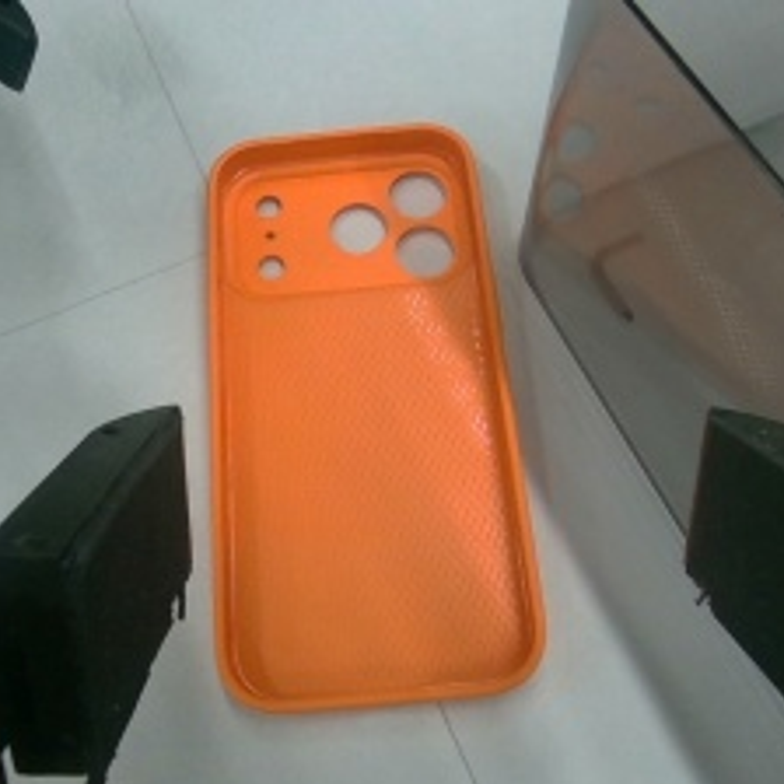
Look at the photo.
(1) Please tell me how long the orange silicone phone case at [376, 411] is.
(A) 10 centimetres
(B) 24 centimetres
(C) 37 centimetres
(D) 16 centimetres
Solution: D
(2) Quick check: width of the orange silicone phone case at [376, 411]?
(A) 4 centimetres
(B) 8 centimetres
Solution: B
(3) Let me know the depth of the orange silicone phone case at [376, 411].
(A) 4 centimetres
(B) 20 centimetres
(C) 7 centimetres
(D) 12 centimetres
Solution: B
